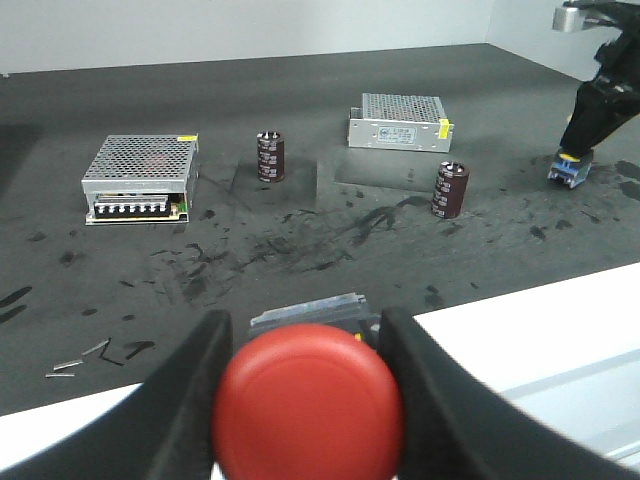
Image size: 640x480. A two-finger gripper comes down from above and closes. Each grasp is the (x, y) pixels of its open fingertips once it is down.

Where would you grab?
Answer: [[423, 190], [474, 199]]

